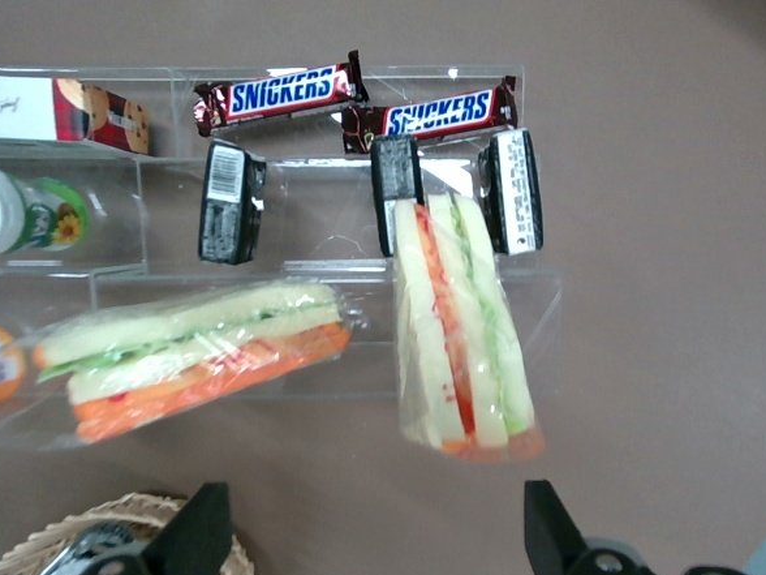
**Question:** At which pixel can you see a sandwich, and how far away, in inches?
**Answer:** (459, 333), 9.2 inches

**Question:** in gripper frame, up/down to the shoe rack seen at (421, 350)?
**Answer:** There isn't a shoe rack in this view.

